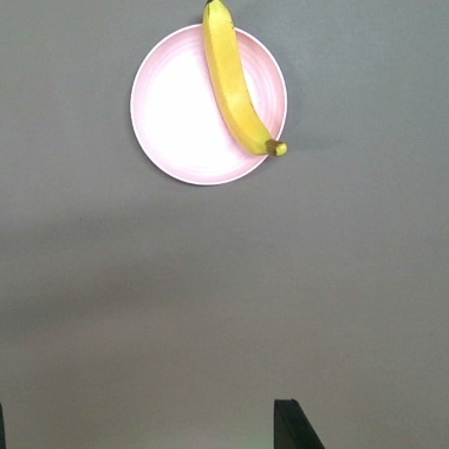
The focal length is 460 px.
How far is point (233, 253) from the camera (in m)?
0.637
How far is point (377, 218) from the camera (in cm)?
61.8
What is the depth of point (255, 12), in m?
0.564
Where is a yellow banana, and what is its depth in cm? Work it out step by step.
Pixel: (243, 122)
Edges: (203, 12), (263, 153)
Span in the image = √((263 − 203)² + (153 − 12)²) = 153 px
True span ≈ 17.4 cm
Distance = focal length × true span / span in the image = 460 × 17.4 / 153 = 52.3 cm
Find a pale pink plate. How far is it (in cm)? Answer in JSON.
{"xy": [181, 130], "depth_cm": 59.4}
